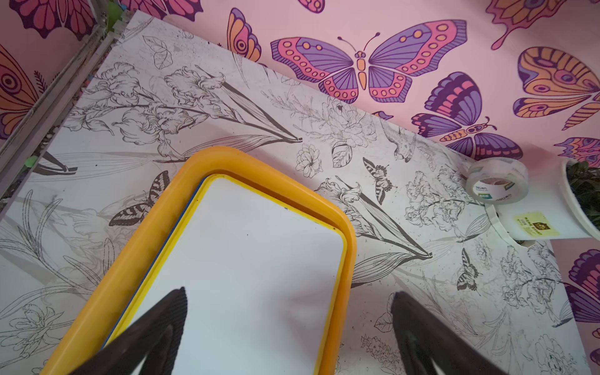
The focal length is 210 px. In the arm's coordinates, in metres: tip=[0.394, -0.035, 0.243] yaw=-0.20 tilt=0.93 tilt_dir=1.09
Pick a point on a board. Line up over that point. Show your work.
Board: pixel (253, 259)
Going straight down, the gripper lands at: (233, 289)
Offset right in the image ≈ 0.017 m
Offset up in the image ≈ 0.034 m
Image right, in the arm's axes = (cos(yaw), sin(yaw)) = (cos(-0.20), sin(-0.20)) = (0.980, -0.199)
Image up, in the arm's axes = (-sin(yaw), cos(yaw)) = (0.199, 0.980)
Move = offset right · image right + offset up · image up = 0.017 · (0.980, -0.199) + 0.034 · (0.199, 0.980) = (0.023, 0.030) m
Goal = tip + move = (0.394, -0.035) + (0.023, 0.030) = (0.417, -0.005) m
Distance to move = √(0.023² + 0.030²) = 0.038 m
Already lined up (within 0.02 m)? 0.038 ≥ 0.02, so no
